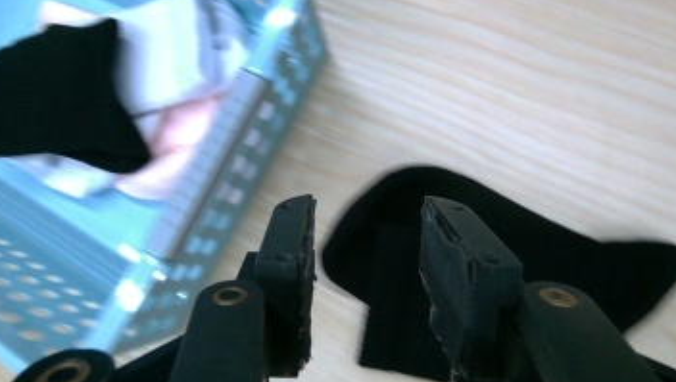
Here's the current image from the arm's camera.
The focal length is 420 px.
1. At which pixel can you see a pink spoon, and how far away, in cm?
I can't see the pink spoon here.
